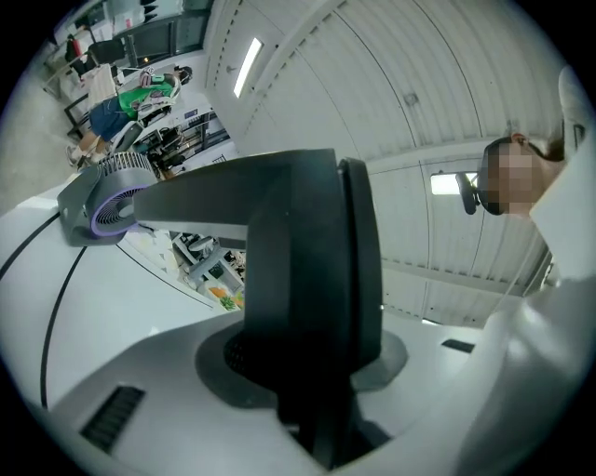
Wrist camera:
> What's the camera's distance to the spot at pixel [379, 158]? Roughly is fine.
Approximately 1.5 m
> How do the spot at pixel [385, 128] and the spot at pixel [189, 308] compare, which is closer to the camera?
The spot at pixel [189, 308]
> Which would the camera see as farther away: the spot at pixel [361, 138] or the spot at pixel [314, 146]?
The spot at pixel [314, 146]
